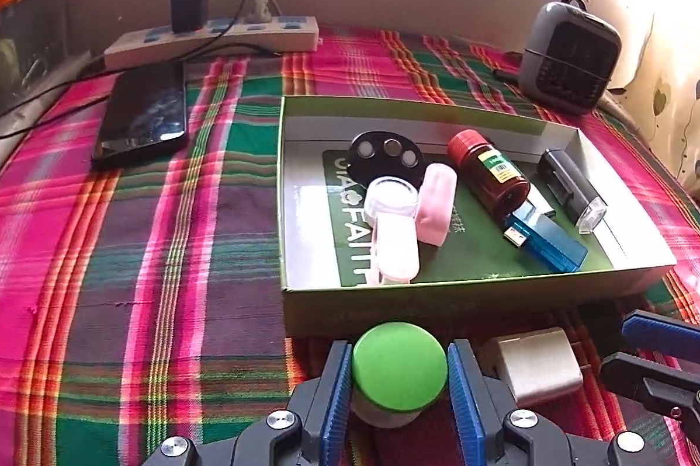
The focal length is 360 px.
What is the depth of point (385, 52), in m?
0.382
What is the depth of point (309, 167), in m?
0.212
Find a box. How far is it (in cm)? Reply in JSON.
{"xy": [312, 181], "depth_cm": 20.5}
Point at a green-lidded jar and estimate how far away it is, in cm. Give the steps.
Location: (399, 362)
Edge pixels: (352, 374), (447, 375)
Apparent size = √((447 − 352)² + (375 − 374)²) = 95 px
Real size ≈ 2.9 cm
Distance = focal length × real size ÷ apparent size = 360 × 2.9 ÷ 95 = 11.0 cm
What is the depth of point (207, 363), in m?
0.129
